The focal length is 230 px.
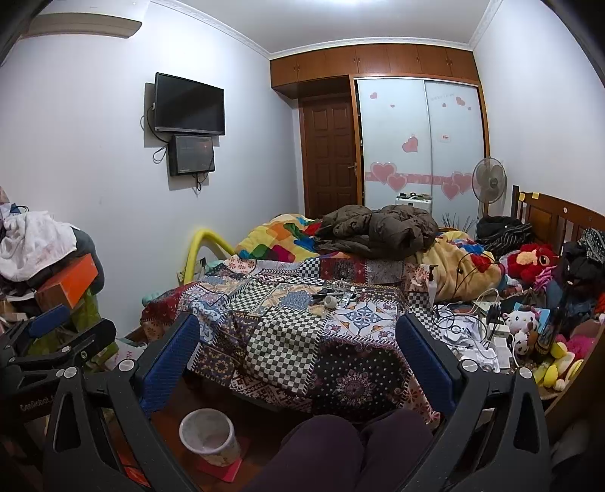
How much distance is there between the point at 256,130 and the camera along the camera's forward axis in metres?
2.275

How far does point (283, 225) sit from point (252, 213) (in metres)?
1.121

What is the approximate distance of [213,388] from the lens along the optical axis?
0.902 metres

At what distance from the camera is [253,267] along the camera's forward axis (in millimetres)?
1187

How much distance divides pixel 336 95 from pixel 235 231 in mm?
2355

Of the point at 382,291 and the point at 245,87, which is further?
the point at 245,87

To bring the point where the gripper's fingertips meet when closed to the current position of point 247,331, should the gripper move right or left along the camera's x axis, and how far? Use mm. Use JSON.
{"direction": "left", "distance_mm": 143}

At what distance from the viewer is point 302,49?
205.2cm

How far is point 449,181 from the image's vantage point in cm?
205.5

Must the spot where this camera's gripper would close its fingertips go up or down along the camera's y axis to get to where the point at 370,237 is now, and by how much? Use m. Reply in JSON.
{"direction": "up", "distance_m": 0.088}

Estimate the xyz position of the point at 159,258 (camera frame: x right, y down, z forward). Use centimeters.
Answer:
(-91.0, 5.4, 137.1)

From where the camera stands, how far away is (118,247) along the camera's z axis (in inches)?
42.50

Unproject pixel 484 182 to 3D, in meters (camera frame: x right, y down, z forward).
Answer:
(1.650, -0.587, 1.477)

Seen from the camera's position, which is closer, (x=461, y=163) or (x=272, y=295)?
(x=272, y=295)

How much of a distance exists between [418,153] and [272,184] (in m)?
1.724

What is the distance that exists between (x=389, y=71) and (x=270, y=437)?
3123 mm

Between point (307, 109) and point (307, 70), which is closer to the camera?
point (307, 70)

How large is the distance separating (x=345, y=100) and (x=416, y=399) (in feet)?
10.871

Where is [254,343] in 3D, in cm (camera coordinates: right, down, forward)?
(-11.7, 26.8, 62.4)

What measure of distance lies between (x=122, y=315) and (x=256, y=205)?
172.1cm

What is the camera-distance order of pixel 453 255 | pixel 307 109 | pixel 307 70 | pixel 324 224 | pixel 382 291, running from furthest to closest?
pixel 307 109 > pixel 307 70 > pixel 324 224 > pixel 453 255 > pixel 382 291

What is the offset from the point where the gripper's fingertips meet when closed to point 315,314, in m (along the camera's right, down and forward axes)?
(0.062, 0.158, 0.563)

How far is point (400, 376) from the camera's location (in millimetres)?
469

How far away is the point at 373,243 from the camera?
2.971ft

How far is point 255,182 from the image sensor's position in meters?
2.369

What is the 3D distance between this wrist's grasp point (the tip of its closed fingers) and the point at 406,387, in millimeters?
516

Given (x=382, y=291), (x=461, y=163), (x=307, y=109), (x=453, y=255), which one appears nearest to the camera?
(x=382, y=291)
